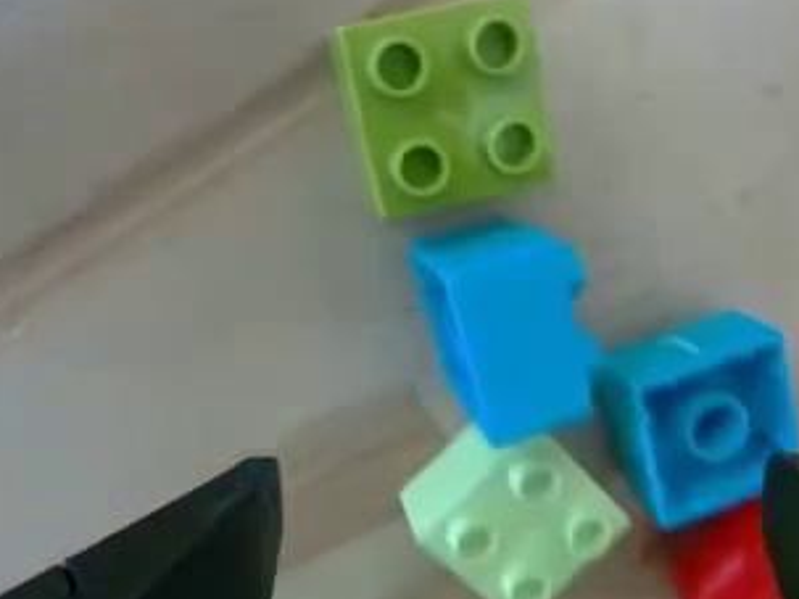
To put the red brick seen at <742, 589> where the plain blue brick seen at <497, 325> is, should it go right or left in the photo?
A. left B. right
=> A
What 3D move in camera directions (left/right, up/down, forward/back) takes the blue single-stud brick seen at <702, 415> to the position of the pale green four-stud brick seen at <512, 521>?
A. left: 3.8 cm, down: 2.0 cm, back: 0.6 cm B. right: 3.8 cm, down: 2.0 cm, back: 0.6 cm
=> A
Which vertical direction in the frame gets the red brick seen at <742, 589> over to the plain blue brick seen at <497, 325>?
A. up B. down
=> A
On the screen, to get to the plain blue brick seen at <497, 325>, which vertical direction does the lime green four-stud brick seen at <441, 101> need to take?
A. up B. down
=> B
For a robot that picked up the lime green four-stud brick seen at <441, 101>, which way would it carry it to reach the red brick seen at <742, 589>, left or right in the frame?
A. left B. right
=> B
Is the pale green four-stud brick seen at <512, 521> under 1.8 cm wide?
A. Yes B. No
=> B
